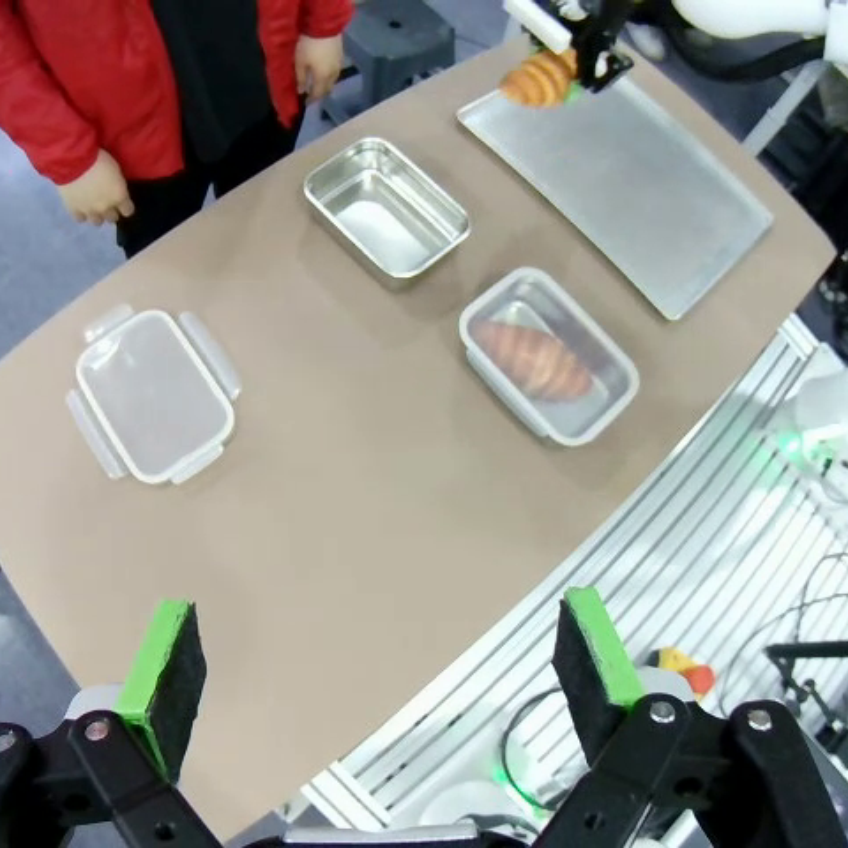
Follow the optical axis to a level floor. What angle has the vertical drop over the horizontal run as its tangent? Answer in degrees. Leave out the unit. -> 72
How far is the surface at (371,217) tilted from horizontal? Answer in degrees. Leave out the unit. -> 3
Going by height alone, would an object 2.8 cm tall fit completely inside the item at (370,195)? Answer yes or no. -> yes
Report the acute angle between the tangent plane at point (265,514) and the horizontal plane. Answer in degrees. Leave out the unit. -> 0
